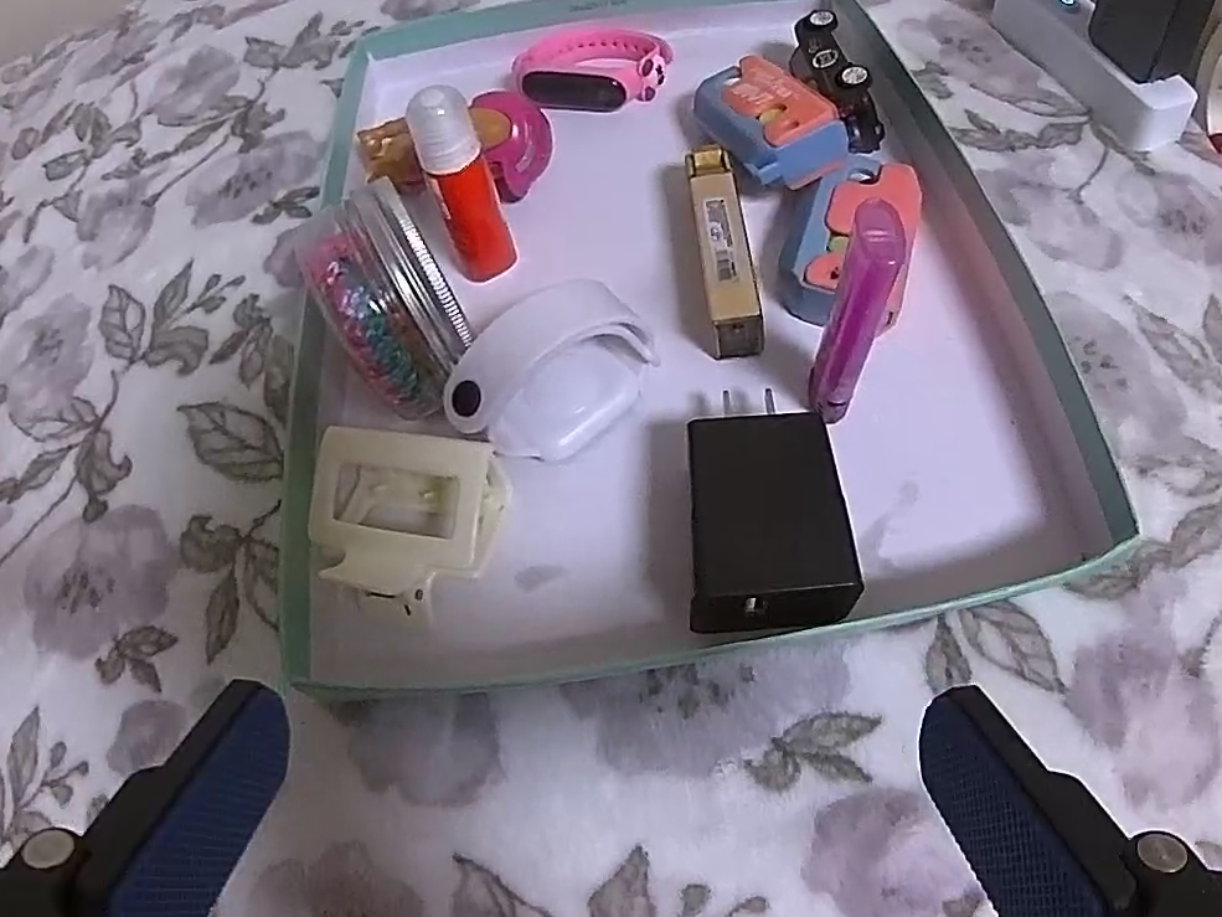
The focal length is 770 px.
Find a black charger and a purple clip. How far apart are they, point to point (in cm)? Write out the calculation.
Black charger: at (766, 521), depth ≈ 18.4 cm
Purple clip: at (856, 303), depth ≈ 17.1 cm
Difference across the image ≈ 5.6 cm
Depth difference = 18.4 − 17.1 = 1.3 cm
Total distance = √(difference across the image² + depth difference²) = √(5.6² + 1.3²) = 5.7 cm
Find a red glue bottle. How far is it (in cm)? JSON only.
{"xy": [467, 192], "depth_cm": 22.7}
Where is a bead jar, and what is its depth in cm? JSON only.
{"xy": [379, 297], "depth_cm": 19.4}
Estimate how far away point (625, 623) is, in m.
0.206
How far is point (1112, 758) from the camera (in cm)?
17.0
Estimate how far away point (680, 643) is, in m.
0.202
